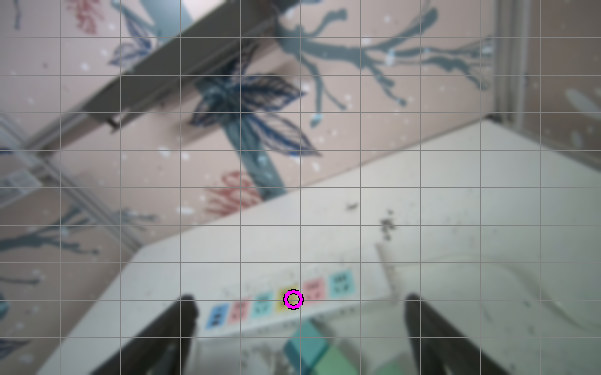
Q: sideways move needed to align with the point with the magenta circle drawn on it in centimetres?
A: 0.6 centimeters to the left
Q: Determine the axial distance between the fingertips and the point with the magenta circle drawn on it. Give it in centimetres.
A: 14.0 centimeters
